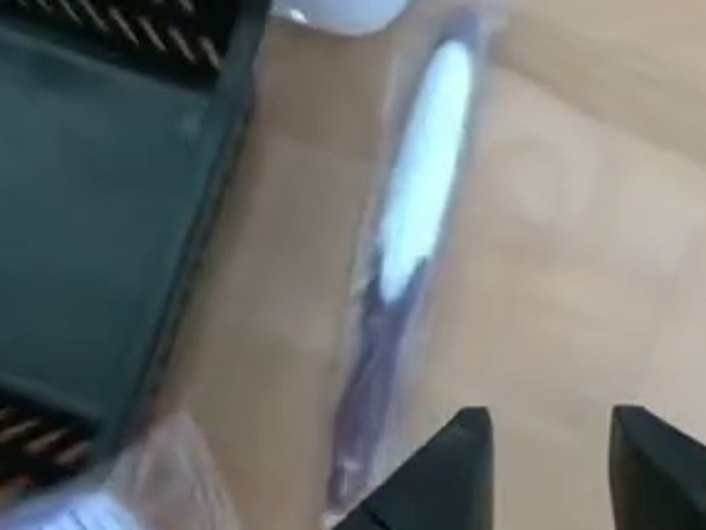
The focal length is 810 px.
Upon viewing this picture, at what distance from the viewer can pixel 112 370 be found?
7.52 inches

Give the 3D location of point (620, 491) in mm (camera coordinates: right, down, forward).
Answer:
(33, 28, 93)

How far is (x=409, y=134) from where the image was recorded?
188mm

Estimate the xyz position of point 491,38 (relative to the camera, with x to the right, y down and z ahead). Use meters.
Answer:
(0.033, -0.053, 0.187)

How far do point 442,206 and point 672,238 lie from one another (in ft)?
0.177

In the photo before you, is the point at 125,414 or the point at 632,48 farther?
the point at 632,48

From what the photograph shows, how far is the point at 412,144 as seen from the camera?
18.7 cm

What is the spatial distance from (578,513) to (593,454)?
0.55 inches

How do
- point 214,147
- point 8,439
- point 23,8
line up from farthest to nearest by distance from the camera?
point 23,8 → point 8,439 → point 214,147

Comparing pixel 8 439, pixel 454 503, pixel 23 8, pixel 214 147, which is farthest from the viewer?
pixel 23 8

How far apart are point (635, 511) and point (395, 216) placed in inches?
4.31

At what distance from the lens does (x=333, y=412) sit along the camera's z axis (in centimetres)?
18.6

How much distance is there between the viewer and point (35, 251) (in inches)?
7.73

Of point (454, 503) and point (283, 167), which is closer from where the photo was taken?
point (454, 503)

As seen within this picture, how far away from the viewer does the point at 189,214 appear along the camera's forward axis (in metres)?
0.137

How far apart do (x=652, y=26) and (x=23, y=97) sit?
5.81 inches

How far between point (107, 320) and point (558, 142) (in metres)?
0.112

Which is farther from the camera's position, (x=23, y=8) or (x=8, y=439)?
(x=23, y=8)

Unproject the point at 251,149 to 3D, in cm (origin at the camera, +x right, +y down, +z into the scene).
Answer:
(-2.3, -2.7, 19.3)

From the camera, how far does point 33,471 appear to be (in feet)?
0.526

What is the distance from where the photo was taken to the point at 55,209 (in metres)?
0.196

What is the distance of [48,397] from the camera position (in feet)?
0.632

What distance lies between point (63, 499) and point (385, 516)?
0.081 m
